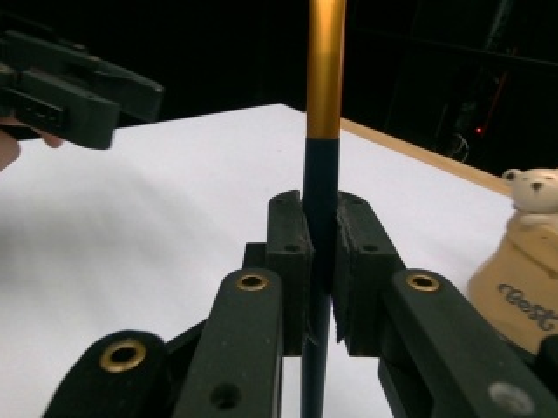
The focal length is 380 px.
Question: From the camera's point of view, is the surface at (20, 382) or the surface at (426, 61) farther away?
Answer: surface at (426, 61)

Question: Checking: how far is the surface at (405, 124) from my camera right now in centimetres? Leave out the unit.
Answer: 148.1

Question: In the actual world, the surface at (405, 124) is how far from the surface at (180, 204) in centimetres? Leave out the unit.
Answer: 132.3

